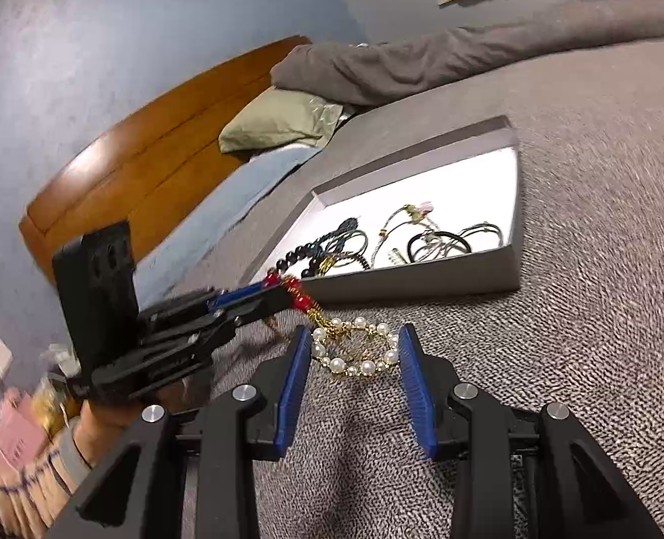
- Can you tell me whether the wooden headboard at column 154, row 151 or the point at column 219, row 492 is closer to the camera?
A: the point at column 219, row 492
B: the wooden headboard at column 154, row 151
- A: the point at column 219, row 492
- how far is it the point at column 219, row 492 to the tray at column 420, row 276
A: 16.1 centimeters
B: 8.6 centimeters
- A: 16.1 centimeters
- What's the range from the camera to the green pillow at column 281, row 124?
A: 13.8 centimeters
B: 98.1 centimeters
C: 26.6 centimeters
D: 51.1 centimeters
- B: 98.1 centimeters
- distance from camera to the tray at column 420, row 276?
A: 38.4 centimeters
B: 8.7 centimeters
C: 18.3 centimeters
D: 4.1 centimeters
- C: 18.3 centimeters
